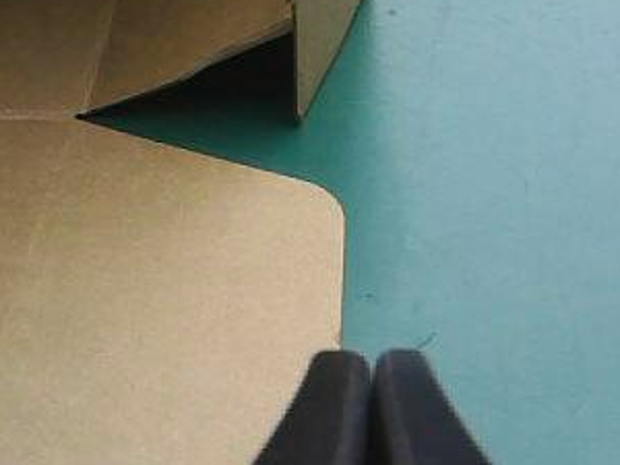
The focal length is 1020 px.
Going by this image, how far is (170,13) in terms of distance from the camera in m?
0.382

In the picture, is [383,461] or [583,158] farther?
[583,158]

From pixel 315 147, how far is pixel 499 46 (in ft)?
0.295

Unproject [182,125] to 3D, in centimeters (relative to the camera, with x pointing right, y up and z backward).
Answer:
(-4.5, 3.8, -36.5)

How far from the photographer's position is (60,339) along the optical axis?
305 millimetres

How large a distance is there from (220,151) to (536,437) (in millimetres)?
145

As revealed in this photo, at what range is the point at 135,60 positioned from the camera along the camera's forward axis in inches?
14.79

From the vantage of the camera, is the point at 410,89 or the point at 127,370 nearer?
the point at 127,370

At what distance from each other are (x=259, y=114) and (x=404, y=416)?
0.903ft

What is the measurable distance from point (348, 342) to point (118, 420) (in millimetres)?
69

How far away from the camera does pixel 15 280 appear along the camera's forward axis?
1.048 feet

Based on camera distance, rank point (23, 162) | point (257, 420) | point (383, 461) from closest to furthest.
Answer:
point (383, 461)
point (257, 420)
point (23, 162)

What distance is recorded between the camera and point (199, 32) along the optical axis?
365 millimetres

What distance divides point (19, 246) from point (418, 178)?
13.1 cm

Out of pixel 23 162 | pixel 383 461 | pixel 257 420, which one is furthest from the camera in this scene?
pixel 23 162

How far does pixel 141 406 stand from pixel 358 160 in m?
0.115

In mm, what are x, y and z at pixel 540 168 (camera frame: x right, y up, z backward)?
(80, 22, -349)

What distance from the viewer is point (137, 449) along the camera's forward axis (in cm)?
28.2

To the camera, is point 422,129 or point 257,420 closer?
point 257,420

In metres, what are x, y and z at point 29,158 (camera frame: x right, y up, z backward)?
(-0.095, 0.026, -0.352)

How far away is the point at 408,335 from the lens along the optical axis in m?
0.307

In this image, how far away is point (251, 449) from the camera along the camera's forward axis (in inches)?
11.06

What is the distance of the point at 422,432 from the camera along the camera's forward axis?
9.8 centimetres
